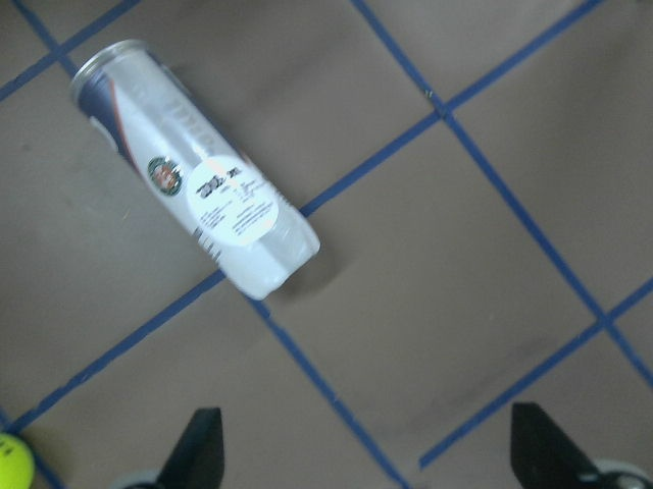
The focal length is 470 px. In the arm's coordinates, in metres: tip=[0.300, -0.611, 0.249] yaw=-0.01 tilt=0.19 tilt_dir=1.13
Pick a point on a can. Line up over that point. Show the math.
Can: pixel (195, 173)
Where the gripper would land: (322, 332)
Gap right in the picture ≈ -0.093 m
Gap up in the picture ≈ 0.124 m
Picture right, in the arm's axes = (cos(yaw), sin(yaw)) = (cos(-0.01), sin(-0.01)) = (1.000, -0.010)
Picture up, in the arm's axes = (-sin(yaw), cos(yaw)) = (0.010, 1.000)
Move = gap right × picture right + gap up × picture up = -0.093 × (1.000, -0.010) + 0.124 × (0.010, 1.000) = (-0.092, 0.125) m
New position = tip + move = (0.300, -0.611) + (-0.092, 0.125) = (0.208, -0.486) m
Length of the move = √((-0.092)² + 0.125²) = 0.155 m
Lined up to begin with (within 0.02 m)? 0.155 ≥ 0.02, so no
